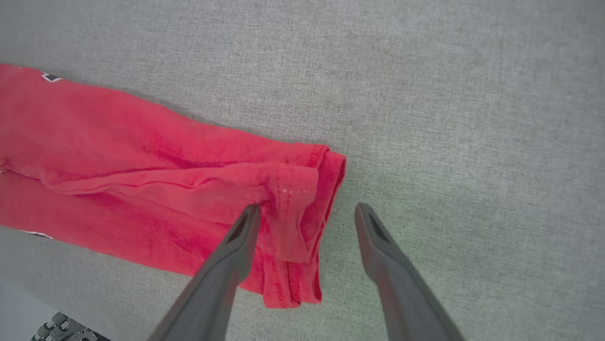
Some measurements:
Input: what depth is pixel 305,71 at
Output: 5.9 in
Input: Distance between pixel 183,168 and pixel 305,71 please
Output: 3.9 in
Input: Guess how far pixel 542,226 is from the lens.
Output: 4.9 in
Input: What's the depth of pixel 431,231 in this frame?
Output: 5.3 in
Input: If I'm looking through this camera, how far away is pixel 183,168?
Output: 5.8 in
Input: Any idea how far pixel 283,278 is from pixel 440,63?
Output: 6.2 in
